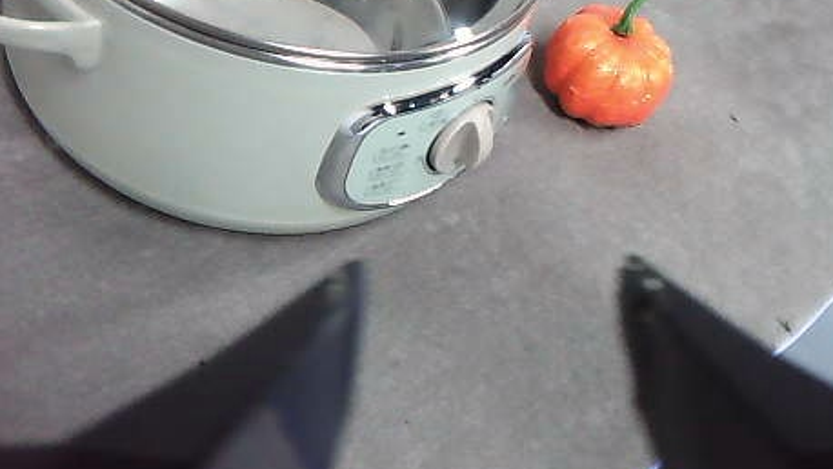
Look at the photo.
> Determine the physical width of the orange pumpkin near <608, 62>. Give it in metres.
0.082
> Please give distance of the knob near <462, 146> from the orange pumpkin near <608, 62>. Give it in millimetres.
162
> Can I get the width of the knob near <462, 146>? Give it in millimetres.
37
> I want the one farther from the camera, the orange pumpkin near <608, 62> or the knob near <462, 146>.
orange pumpkin
